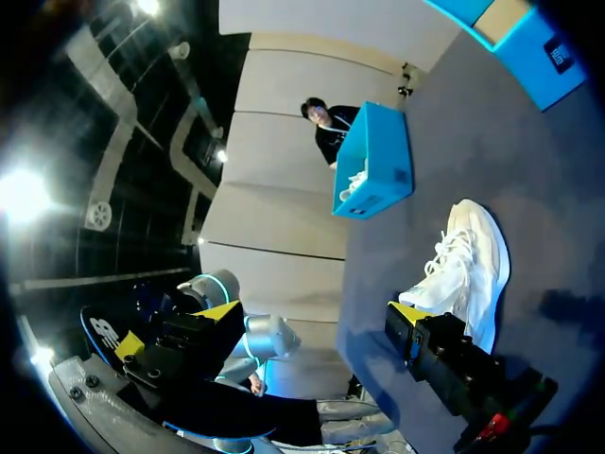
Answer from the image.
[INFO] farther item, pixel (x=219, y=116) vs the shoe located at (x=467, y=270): Pixel (x=219, y=116)
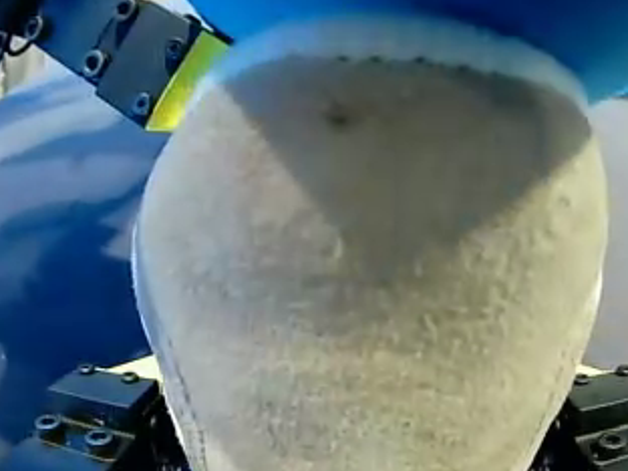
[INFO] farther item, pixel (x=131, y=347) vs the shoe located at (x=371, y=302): Pixel (x=131, y=347)
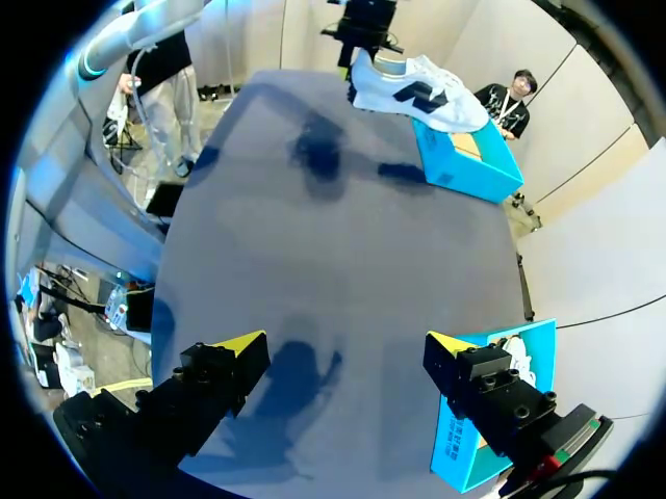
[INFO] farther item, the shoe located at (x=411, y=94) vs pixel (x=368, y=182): Pixel (x=368, y=182)
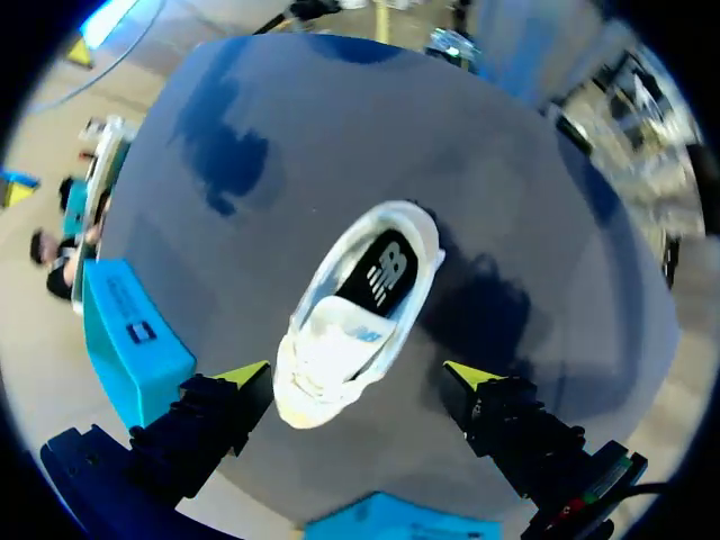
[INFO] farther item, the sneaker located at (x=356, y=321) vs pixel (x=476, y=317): Pixel (x=476, y=317)
